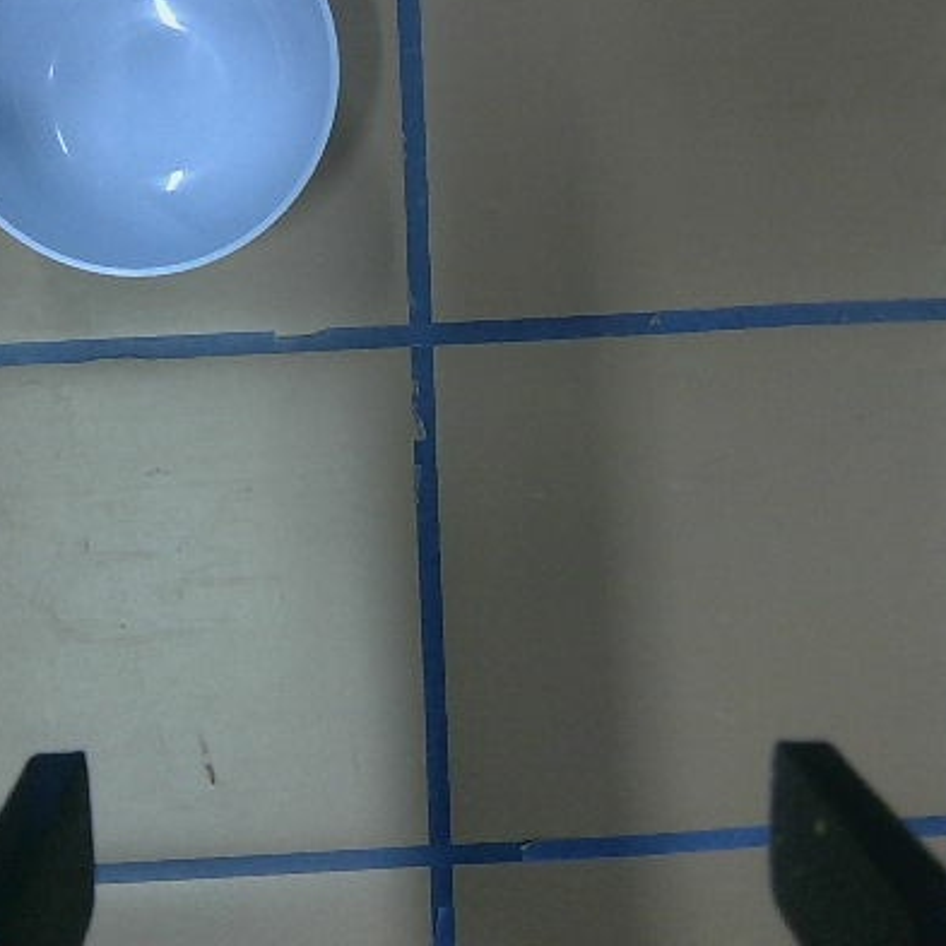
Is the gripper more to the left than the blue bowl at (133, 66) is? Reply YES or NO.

NO

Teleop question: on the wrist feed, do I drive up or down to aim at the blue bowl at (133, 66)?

Head up to aim at the blue bowl at (133, 66).

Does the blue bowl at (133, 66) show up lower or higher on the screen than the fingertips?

The blue bowl at (133, 66) is higher in the picture.

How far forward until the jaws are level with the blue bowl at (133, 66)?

0.322 m more.

